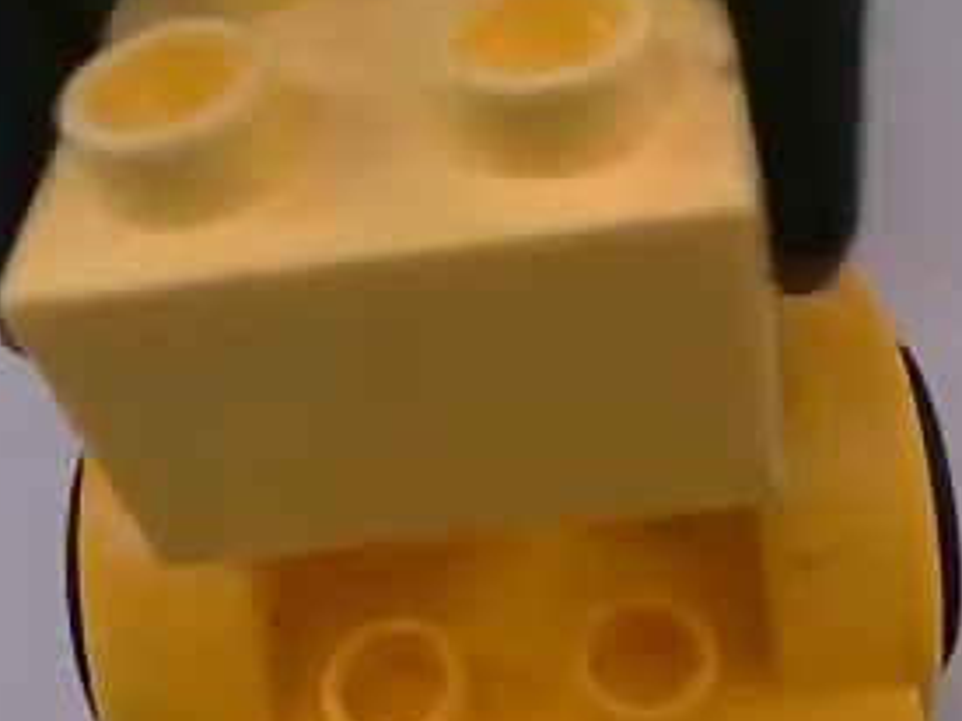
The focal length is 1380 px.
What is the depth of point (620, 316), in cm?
6.1
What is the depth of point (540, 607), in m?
0.090
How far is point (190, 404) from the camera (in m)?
0.064
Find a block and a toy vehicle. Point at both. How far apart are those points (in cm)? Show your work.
Block: pixel (393, 257), depth ≈ 5.8 cm
Toy vehicle: pixel (515, 593), depth ≈ 9.1 cm
Gap across the image ≈ 2.0 cm
Depth gap = 9.1 - 5.8 = 3.3 cm
Total distance = √(gap across the image² + depth gap²) = √(2.0² + 3.3²) = 3.9 cm
